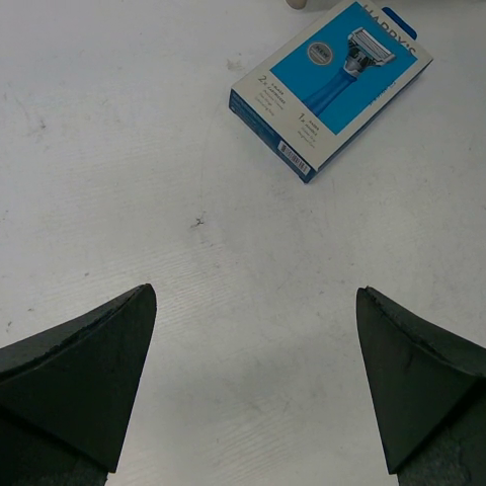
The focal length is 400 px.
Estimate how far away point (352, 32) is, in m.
0.40
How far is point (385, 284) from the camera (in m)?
0.39
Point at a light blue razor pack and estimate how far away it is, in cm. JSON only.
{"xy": [316, 93], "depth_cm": 37.9}
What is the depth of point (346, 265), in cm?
38.5
